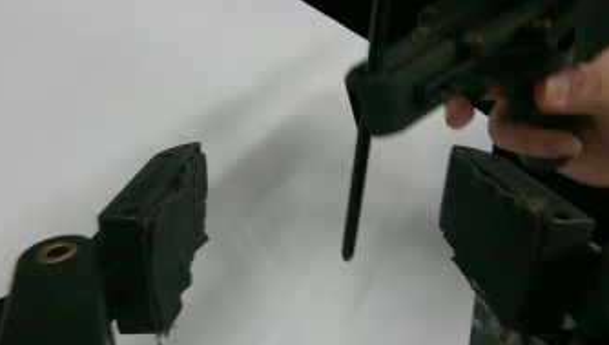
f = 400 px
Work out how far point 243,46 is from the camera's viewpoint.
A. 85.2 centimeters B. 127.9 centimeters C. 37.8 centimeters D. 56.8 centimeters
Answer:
C
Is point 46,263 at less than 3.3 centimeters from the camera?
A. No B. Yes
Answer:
A
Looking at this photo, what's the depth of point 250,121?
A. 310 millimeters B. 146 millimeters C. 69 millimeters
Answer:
A
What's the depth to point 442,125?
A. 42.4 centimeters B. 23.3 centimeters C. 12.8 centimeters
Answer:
A
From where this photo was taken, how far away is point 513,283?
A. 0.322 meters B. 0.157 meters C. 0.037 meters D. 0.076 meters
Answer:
D
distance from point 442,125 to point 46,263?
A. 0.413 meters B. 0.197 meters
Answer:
A
